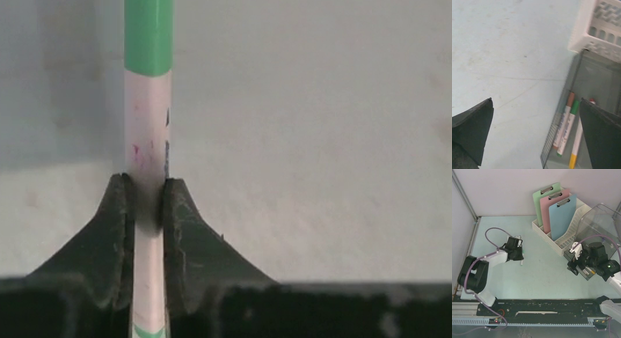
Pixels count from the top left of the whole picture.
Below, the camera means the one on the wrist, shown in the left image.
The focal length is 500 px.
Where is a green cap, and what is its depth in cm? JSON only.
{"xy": [148, 22], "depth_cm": 12.1}
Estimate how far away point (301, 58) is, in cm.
16.7
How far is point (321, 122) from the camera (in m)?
0.176
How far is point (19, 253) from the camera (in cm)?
16.5
